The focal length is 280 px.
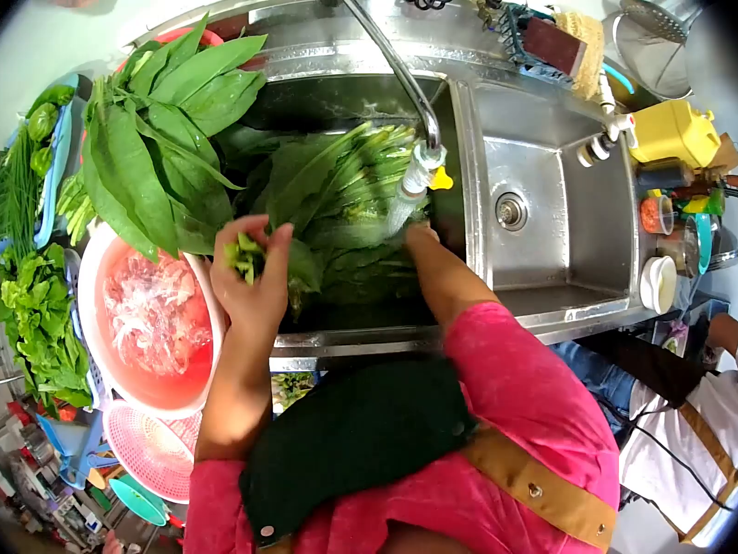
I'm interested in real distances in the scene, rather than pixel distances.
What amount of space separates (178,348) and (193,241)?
198mm

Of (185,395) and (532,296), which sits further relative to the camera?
(532,296)

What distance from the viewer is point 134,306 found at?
32.0cm

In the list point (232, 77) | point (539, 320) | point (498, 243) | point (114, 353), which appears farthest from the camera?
point (498, 243)

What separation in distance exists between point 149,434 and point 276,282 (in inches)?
28.30

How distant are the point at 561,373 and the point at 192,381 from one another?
0.478 meters

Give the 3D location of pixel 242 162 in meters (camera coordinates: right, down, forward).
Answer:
(-0.278, -0.255, 0.549)

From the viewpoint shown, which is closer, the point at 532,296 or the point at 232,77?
the point at 232,77

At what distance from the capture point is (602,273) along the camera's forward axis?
0.681 meters

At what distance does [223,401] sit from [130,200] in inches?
9.45

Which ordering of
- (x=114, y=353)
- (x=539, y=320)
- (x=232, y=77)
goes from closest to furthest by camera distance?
(x=232, y=77) < (x=114, y=353) < (x=539, y=320)

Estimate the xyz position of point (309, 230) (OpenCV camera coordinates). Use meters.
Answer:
(-0.135, -0.108, 0.636)

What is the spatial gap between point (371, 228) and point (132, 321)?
1.764 ft

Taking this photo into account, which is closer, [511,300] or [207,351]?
[207,351]

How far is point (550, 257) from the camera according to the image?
2.449ft

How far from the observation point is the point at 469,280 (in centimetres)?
35.2

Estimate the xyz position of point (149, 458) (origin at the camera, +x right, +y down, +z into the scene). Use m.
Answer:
(-0.610, 0.508, 0.486)

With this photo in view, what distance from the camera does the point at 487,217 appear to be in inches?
17.80

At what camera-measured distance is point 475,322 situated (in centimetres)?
28.7

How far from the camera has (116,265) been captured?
32.4 cm

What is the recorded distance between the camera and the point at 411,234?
57.2 centimetres

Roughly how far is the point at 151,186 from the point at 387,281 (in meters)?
0.533

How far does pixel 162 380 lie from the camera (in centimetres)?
35.2
